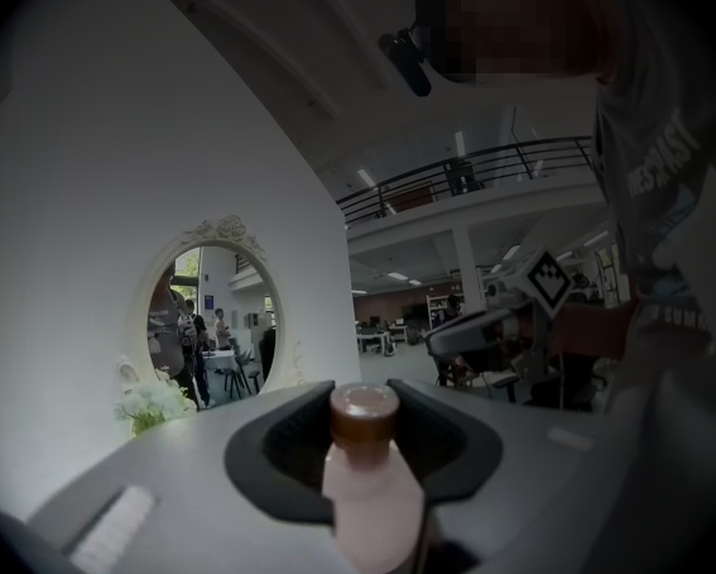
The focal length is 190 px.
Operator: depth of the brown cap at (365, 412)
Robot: 0.09 m
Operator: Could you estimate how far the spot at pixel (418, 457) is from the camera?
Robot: 0.08 m
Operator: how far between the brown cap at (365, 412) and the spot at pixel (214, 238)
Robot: 0.66 m
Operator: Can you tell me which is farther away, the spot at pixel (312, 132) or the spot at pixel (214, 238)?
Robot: The spot at pixel (312, 132)
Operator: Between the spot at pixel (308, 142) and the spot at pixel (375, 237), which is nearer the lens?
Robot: The spot at pixel (375, 237)
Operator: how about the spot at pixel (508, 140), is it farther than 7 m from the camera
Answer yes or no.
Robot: No
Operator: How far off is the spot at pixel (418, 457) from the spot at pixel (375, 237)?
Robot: 3.43 m
